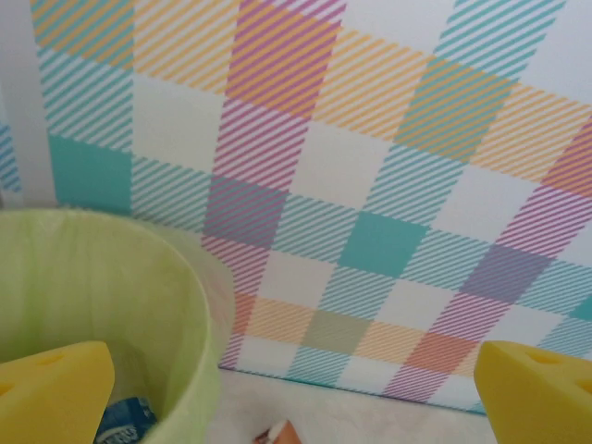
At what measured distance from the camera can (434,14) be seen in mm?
307

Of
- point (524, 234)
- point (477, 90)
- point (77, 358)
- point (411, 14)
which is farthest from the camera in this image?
point (524, 234)

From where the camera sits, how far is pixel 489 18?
308 mm

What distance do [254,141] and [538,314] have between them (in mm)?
468

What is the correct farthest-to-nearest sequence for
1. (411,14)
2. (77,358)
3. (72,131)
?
(72,131) > (411,14) > (77,358)

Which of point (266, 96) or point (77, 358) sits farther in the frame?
point (266, 96)

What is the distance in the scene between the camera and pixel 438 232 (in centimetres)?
43.8

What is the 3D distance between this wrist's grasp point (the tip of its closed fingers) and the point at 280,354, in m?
0.52

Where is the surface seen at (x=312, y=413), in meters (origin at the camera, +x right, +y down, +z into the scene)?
(0.034, 0.299, 0.569)

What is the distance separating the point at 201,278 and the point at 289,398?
35.4 cm

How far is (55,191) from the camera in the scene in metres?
0.42

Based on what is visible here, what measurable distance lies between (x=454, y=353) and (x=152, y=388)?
1.470 feet

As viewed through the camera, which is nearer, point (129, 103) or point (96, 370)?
point (96, 370)

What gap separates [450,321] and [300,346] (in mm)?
229

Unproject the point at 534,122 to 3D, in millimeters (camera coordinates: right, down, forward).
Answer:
(242, -100, 357)

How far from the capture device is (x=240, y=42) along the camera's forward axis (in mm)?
323

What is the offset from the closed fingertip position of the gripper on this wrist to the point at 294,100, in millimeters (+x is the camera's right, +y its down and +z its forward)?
(3, -154, 259)

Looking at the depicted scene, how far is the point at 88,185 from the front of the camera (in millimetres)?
413

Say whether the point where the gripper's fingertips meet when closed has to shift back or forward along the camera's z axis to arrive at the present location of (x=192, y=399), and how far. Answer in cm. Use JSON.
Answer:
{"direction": "forward", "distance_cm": 15.0}

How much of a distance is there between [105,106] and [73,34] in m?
0.07

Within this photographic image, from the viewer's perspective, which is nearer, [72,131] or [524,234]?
[72,131]

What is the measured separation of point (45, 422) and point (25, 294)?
1.270 feet

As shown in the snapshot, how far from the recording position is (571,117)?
35.4cm

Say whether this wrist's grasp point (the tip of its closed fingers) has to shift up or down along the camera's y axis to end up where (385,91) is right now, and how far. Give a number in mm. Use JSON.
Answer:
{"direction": "up", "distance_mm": 161}

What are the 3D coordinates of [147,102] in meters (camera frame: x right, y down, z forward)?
(-0.141, -0.119, 0.357)

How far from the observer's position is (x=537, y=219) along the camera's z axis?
423 millimetres

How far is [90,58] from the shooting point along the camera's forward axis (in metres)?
0.33
